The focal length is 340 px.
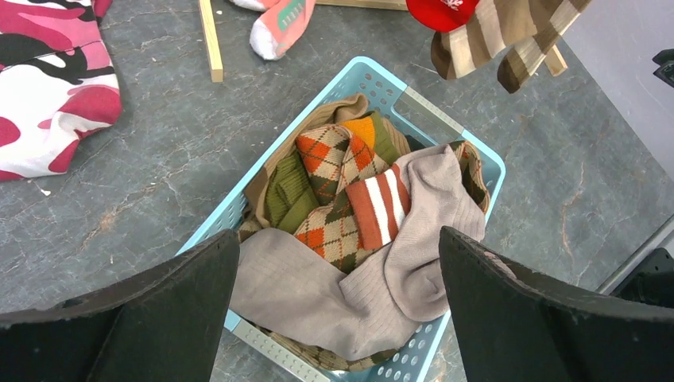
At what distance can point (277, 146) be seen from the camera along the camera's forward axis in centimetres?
30.2

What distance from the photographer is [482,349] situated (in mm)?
103

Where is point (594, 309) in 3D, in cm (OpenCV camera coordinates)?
(4.7, 2.2, 6.3)

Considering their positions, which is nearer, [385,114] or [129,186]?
[129,186]

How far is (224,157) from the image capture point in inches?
14.59

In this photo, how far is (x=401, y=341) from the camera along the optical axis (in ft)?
0.992

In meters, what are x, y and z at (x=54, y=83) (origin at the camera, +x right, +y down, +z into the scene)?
(-0.266, -0.100, 0.314)

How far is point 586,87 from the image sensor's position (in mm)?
651

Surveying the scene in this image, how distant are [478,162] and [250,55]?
30.2 cm

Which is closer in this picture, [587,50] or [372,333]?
[372,333]

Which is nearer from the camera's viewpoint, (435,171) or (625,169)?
(435,171)

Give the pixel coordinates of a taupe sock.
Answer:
[342, 295]

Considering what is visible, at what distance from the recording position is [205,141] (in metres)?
0.371

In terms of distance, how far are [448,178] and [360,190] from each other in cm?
8.9

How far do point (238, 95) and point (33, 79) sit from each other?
18.4cm

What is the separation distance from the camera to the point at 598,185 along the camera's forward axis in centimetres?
55.3

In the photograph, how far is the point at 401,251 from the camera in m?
0.324

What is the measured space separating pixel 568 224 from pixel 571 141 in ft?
0.527
